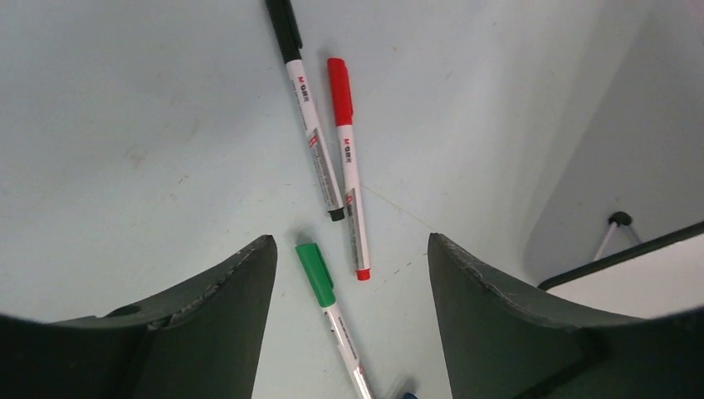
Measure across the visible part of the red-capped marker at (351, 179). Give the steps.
Real span ≈ 14.0 cm
Endpoints: (336, 58), (364, 279)
Apparent span = √((364 − 336)² + (279 − 58)²) = 223 px
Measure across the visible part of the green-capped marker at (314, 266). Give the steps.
Real span ≈ 4.1 cm
Endpoints: (305, 244), (331, 304)
Apparent span = √((331 − 305)² + (304 − 244)²) = 65 px
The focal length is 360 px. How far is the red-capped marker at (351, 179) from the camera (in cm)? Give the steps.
Distance from the camera = focal length × real span / apparent span = 360 × 14.0 / 223 = 22.6 cm
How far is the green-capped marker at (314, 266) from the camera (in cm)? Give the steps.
Distance from the camera = focal length × real span / apparent span = 360 × 4.1 / 65 = 22.7 cm
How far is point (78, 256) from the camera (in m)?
0.17
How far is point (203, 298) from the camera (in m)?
0.08
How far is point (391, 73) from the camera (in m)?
0.25
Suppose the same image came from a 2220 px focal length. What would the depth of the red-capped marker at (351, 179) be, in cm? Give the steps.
Distance from the camera = focal length × real span / apparent span = 2220 × 14.0 / 223 = 139.4 cm
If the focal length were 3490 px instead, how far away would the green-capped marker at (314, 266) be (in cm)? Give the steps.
Distance from the camera = focal length × real span / apparent span = 3490 × 4.1 / 65 = 220.1 cm
